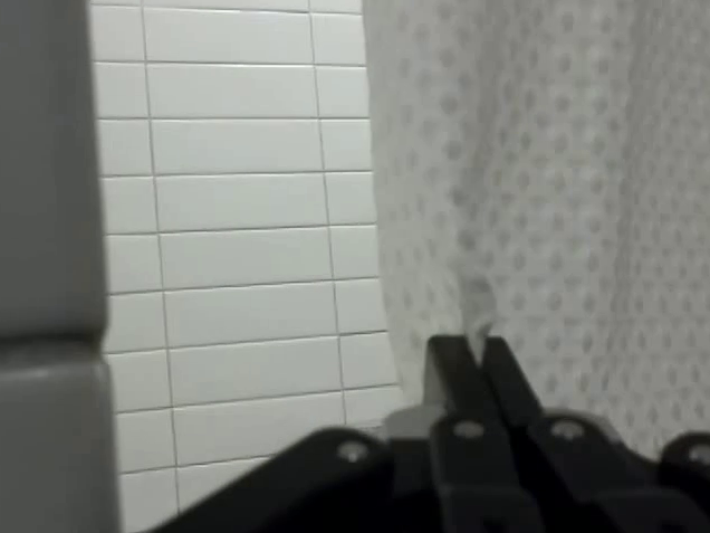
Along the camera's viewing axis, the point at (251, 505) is 103 mm out.
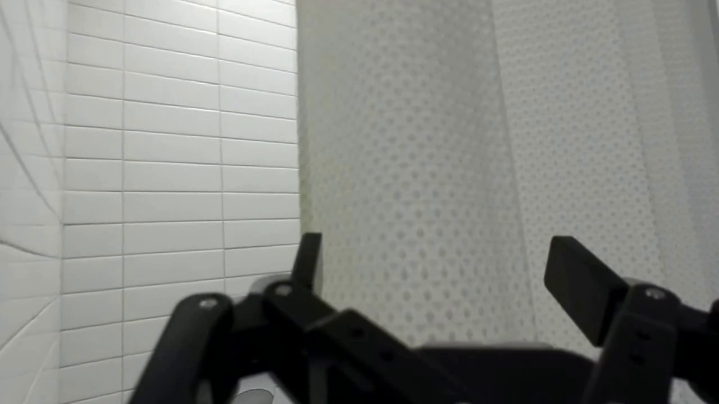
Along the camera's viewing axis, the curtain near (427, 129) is 213 mm out.
